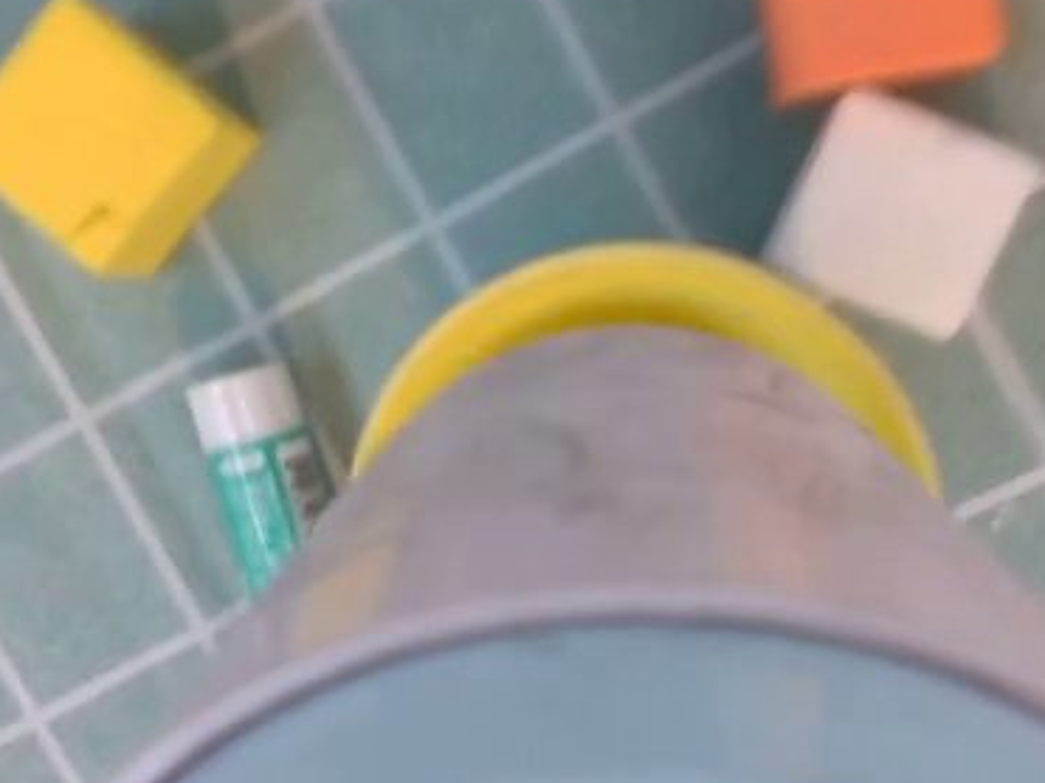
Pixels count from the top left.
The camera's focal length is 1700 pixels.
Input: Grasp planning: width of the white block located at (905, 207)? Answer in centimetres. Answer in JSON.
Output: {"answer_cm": 3.4}
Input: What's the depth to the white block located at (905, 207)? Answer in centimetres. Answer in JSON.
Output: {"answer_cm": 28.3}
